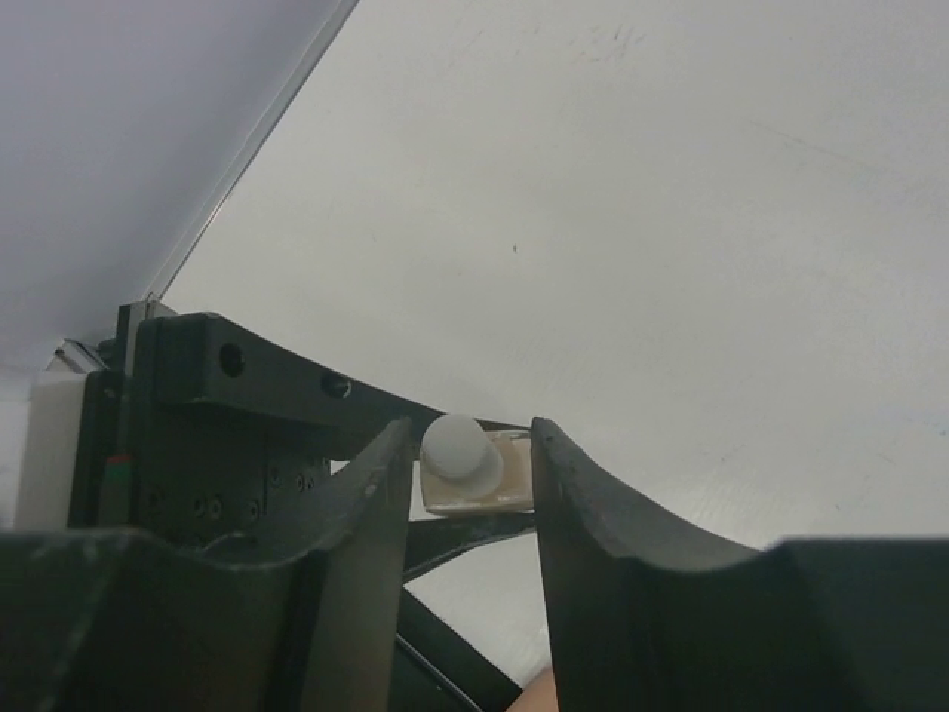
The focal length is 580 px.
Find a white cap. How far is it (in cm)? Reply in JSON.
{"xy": [460, 453], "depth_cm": 15.9}
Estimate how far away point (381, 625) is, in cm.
10.1
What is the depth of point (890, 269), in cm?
39.1
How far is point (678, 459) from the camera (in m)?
0.406
